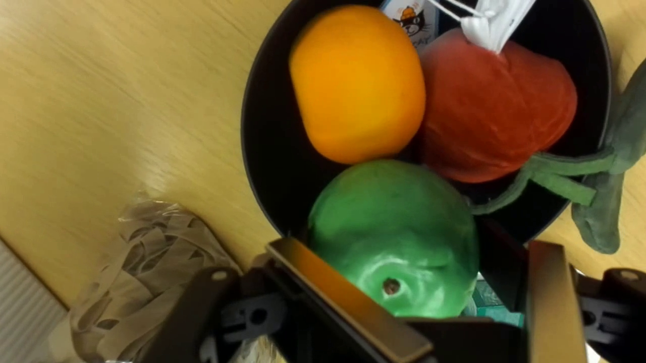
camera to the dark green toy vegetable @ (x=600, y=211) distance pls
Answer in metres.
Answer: 0.191 metres
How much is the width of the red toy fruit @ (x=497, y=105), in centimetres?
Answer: 6.5 centimetres
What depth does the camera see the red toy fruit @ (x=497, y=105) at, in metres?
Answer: 0.161 metres
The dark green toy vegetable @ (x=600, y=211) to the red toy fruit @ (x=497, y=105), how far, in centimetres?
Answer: 8.8 centimetres
